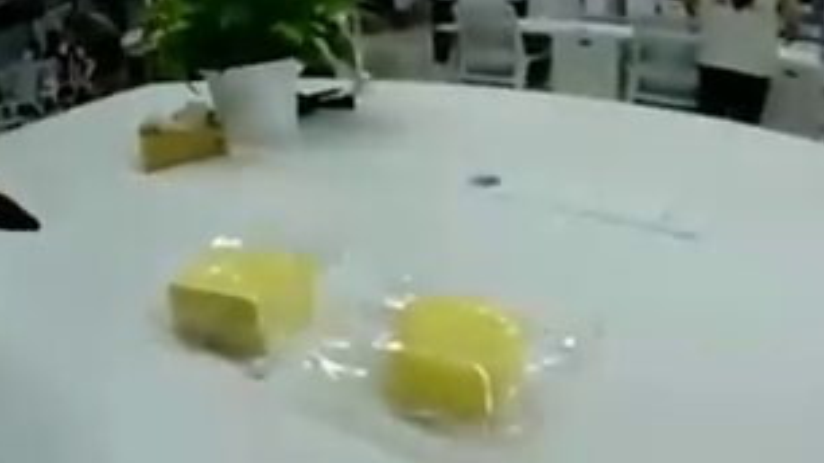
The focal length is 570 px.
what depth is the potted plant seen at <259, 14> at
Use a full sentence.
The z-distance from the camera to the potted plant seen at <259, 14> is 77.1 centimetres.

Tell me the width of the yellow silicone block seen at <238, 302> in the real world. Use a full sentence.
From the image, the width of the yellow silicone block seen at <238, 302> is estimated at 10.3 centimetres.

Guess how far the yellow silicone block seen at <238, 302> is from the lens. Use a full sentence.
The distance between the lens and the yellow silicone block seen at <238, 302> is 36.0 centimetres.

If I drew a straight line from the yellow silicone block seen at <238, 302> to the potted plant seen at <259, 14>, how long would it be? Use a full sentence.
The Euclidean distance from the yellow silicone block seen at <238, 302> to the potted plant seen at <259, 14> measures 59.3 centimetres.

